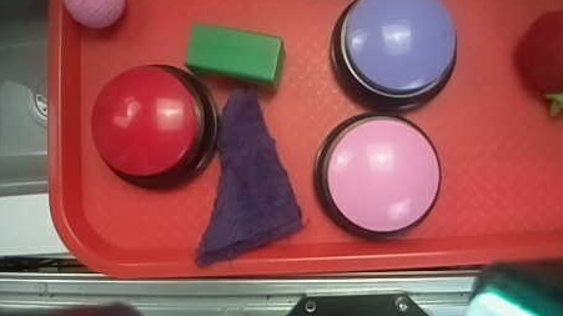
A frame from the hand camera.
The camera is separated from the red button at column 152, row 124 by 26 centimetres.
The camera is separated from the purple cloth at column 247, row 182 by 28 centimetres.
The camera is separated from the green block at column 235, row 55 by 26 centimetres.
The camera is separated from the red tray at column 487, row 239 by 29 centimetres.
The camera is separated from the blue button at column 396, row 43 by 26 centimetres.
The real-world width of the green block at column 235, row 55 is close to 3 centimetres.
